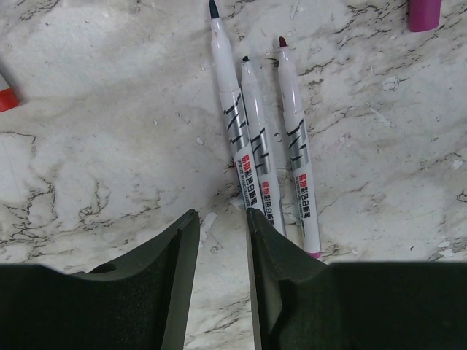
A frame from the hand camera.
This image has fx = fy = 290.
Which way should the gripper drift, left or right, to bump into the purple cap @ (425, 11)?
Right
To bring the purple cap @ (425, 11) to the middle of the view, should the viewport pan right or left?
Right
